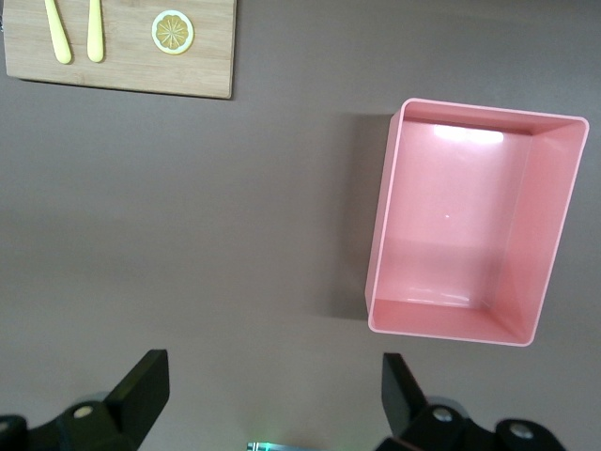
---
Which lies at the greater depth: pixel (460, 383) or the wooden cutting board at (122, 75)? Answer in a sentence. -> It's pixel (460, 383).
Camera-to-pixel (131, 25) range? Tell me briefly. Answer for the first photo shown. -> Estimated at 20.2 in.
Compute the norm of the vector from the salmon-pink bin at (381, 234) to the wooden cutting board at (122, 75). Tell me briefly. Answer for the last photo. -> Somewhere around 17.4 in.
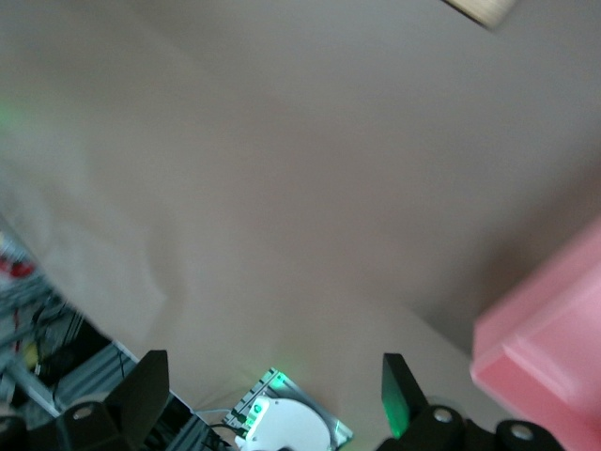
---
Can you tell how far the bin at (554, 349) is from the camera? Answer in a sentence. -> I'd say 19.1 in.
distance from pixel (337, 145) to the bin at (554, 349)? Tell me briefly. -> Close to 15.8 in.
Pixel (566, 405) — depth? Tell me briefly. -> Estimated at 19.0 in.
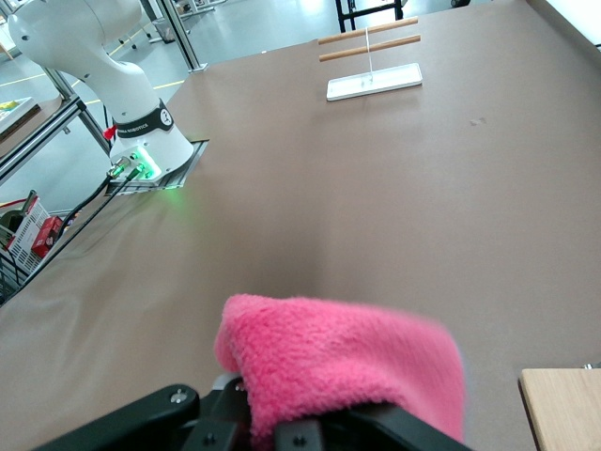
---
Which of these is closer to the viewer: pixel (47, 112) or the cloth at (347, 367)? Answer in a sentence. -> The cloth at (347, 367) is in front.
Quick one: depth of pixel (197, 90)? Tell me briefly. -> About 47.9 in from the camera.
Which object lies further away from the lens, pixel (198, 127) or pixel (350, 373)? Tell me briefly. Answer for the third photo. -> Farther: pixel (198, 127)
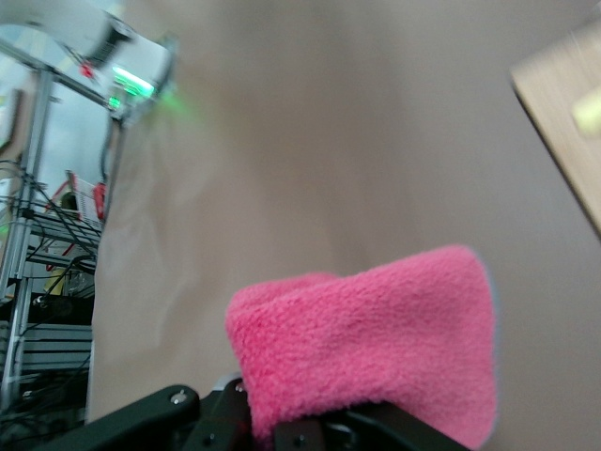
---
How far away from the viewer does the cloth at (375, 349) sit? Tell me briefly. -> Estimated at 4.6 in.
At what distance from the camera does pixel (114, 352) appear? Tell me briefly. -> Maybe 27.5 in.
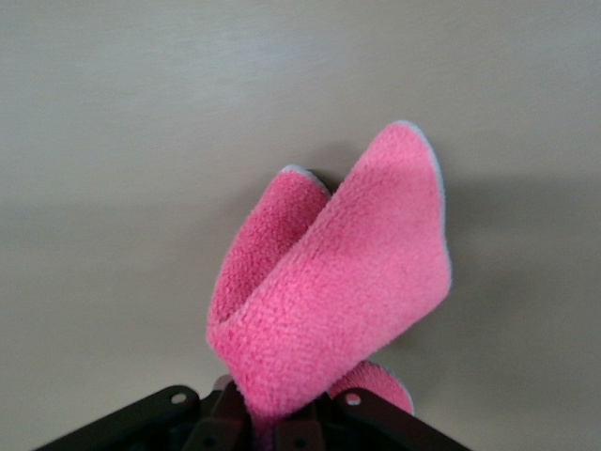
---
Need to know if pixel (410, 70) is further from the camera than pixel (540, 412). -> Nope
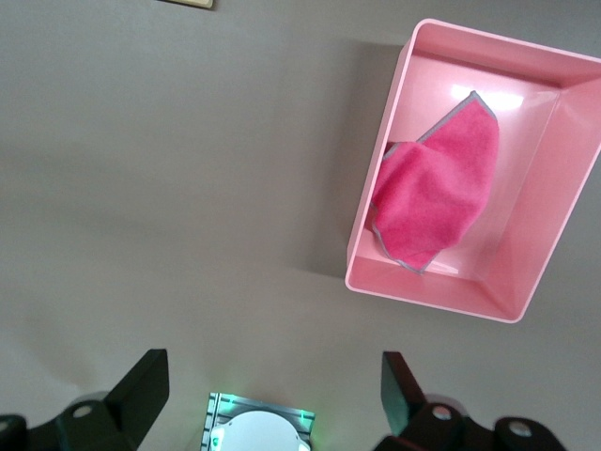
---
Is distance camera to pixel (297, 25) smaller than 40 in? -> Yep
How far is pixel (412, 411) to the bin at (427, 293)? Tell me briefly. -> About 16.3 in apart.
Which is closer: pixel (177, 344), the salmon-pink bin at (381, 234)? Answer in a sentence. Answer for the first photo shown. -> I'd say the salmon-pink bin at (381, 234).
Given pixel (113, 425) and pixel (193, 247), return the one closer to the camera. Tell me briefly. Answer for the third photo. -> Going with pixel (113, 425).
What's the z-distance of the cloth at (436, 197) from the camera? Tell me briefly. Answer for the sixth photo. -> Roughly 19.2 in from the viewpoint.
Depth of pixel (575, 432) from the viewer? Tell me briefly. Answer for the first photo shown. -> Roughly 26.0 in from the viewpoint.
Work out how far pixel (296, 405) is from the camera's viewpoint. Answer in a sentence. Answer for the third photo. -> The depth is 3.9 in.
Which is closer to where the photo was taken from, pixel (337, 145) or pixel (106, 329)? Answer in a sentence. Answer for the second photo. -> The nearer one is pixel (337, 145).
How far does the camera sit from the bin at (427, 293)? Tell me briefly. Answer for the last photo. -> Roughly 19.7 in.
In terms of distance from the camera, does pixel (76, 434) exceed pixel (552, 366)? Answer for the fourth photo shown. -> Nope
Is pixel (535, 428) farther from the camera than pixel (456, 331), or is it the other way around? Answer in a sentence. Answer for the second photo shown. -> That would be pixel (456, 331).
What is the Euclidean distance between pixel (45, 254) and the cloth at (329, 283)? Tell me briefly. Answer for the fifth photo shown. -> Just about 8.2 in.
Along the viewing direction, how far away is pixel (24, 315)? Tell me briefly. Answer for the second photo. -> Looks like 53.5 in.
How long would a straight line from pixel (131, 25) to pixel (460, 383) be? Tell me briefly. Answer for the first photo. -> 30.9 in
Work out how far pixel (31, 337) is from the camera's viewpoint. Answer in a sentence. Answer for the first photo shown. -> I'd say 24.9 in.
